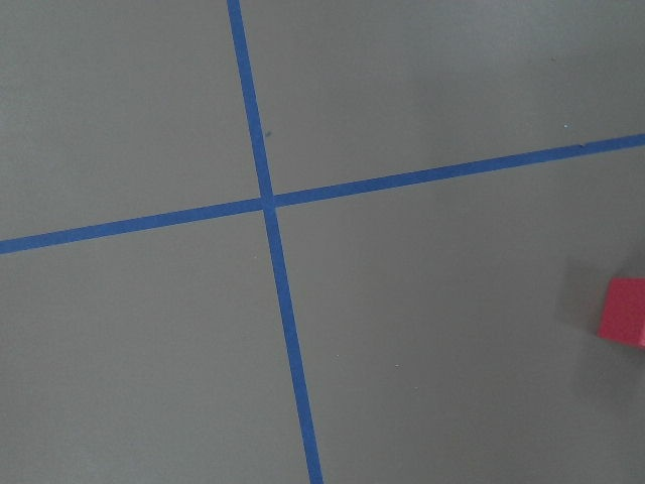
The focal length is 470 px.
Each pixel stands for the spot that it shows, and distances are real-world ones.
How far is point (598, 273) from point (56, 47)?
48.2 centimetres

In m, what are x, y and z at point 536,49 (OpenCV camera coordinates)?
(0.183, -0.166, 0.398)

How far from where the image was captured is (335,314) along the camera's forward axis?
0.377 m

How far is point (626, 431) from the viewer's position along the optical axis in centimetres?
38.5

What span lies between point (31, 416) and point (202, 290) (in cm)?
16.2

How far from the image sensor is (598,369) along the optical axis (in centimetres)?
38.6

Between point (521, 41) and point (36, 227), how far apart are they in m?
0.427

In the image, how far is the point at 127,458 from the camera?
364 mm

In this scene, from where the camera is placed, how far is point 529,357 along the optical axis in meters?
0.384

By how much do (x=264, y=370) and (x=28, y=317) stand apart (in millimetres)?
189

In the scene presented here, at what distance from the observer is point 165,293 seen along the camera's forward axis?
37.1 cm

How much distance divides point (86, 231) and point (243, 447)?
211 mm

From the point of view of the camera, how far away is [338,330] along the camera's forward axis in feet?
1.237

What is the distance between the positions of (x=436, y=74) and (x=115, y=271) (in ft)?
1.011

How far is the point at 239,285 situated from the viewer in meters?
0.375

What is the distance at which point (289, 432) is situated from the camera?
37.1 centimetres

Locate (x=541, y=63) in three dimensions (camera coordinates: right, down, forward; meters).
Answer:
(0.187, -0.154, 0.398)

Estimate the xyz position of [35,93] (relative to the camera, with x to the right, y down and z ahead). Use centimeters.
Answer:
(-23.0, -12.1, 37.4)
